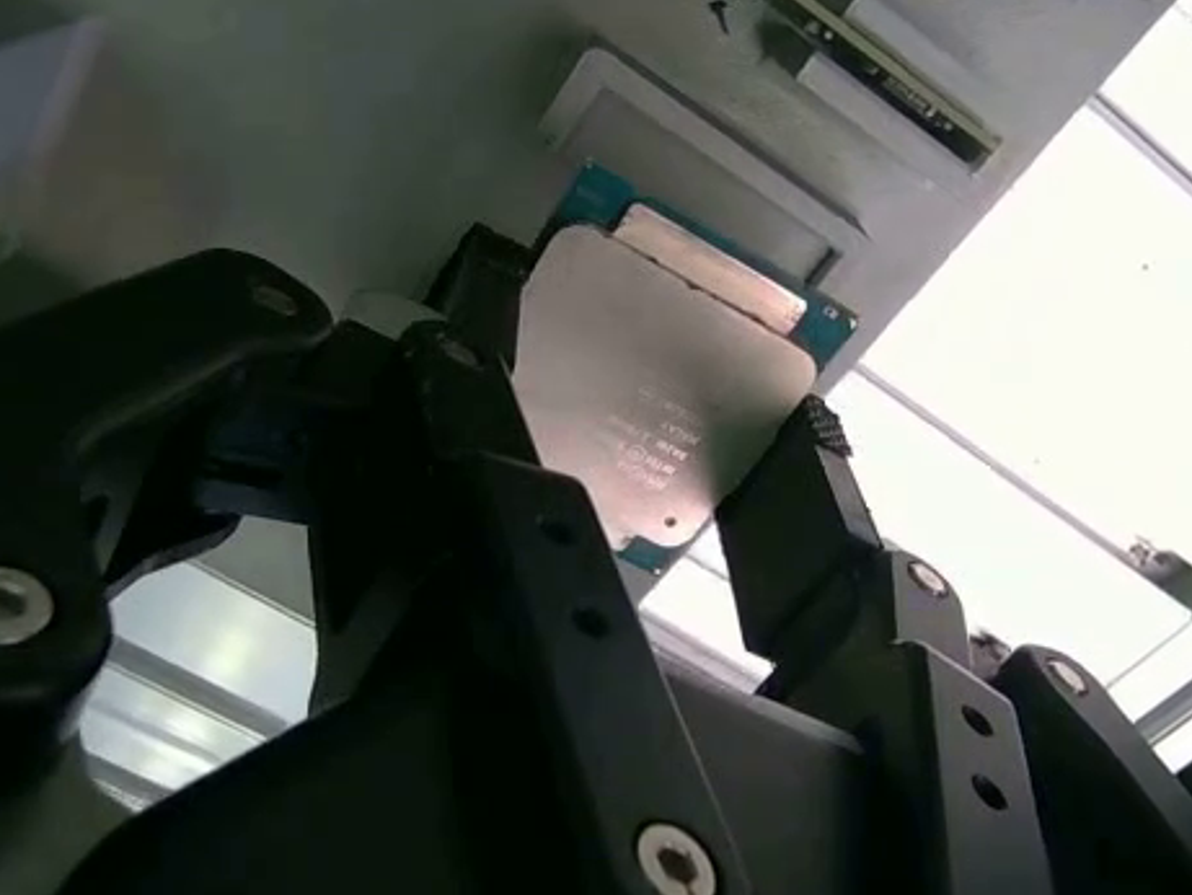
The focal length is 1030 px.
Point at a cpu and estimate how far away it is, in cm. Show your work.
Position in the image: (663, 394)
Endpoints: (521, 300), (762, 451)
Span in pixels = sqrt((762 - 521)^2 + (451 - 300)^2) = 284 px
Physical span ≈ 4.2 cm
Depth = focal length * physical span / span in pixels = 1030 * 4.2 / 284 = 15.2 cm
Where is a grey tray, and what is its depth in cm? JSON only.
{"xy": [396, 37], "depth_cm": 16.7}
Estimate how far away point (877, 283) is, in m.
0.184
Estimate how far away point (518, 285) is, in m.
0.138
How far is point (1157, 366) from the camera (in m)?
0.201
